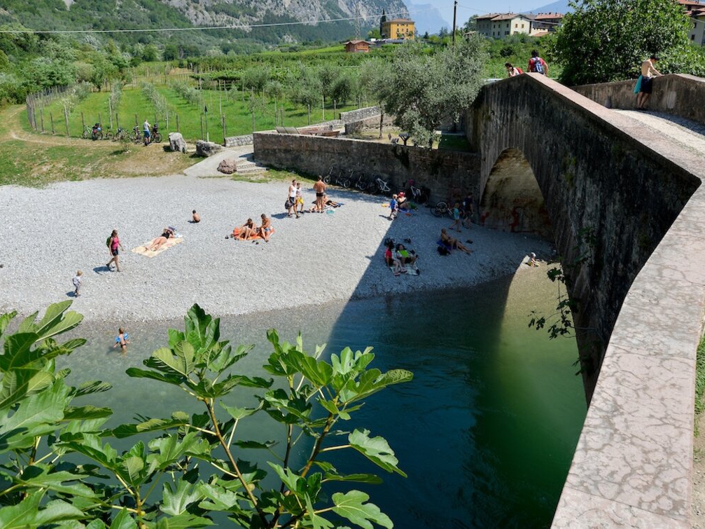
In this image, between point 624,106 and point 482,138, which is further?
point 482,138

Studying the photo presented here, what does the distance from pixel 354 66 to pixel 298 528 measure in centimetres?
5874

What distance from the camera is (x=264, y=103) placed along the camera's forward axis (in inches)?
1640

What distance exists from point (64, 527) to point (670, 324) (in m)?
3.07

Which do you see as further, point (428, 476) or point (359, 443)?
point (428, 476)

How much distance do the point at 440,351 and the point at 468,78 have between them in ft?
43.3

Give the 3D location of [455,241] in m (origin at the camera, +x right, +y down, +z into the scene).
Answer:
(3.52, -0.79, 20.29)

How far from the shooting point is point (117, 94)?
140 feet

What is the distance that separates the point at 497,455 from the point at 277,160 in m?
20.6

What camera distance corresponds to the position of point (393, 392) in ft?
41.5

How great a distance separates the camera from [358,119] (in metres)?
36.9

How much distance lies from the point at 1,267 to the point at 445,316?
13.4 metres

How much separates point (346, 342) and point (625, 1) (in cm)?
1188

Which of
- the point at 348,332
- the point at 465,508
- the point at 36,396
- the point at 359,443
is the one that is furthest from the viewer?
the point at 348,332

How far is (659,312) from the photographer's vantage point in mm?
3338

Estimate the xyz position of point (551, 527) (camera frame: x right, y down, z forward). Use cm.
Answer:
(71, 93, 211)

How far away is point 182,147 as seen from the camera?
30.3 m

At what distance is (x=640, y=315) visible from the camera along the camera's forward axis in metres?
3.32

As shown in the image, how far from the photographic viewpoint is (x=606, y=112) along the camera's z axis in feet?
24.6

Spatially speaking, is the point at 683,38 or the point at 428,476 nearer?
the point at 428,476

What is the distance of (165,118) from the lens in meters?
37.4

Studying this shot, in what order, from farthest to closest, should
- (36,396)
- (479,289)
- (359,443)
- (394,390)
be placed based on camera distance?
(479,289) > (394,390) > (359,443) > (36,396)

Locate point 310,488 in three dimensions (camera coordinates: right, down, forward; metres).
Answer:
(-0.20, 1.05, 2.79)
